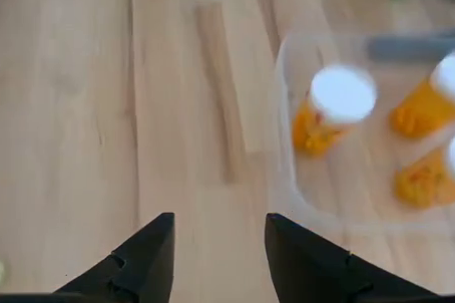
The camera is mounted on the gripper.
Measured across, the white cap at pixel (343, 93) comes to 4.7 cm.
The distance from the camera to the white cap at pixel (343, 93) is 22.6 cm.
